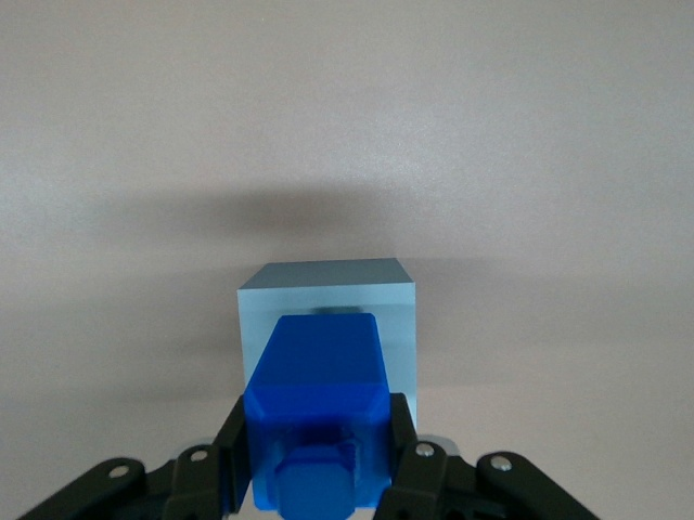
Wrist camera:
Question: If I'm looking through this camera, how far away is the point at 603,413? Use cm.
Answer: 31.2 centimetres.

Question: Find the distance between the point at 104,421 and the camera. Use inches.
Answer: 12.1 inches.

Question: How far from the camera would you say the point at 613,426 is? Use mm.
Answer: 314 millimetres.

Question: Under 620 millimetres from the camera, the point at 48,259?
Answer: Yes.

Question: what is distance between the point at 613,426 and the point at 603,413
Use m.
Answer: 0.014 metres.

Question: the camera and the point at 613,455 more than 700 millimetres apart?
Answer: No.

